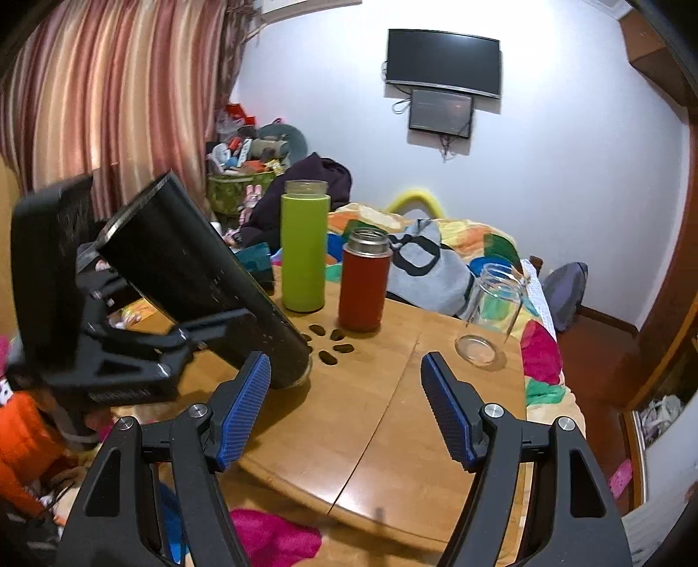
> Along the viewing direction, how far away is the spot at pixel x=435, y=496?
Its depth is about 16.1 cm.
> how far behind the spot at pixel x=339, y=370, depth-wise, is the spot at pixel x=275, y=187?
The gap is 79.1 cm.
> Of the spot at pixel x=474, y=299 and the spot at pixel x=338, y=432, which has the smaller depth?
Closer: the spot at pixel x=338, y=432
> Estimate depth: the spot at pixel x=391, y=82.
Depth: 133.6 cm.
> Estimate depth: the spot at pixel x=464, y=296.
54.8 cm.
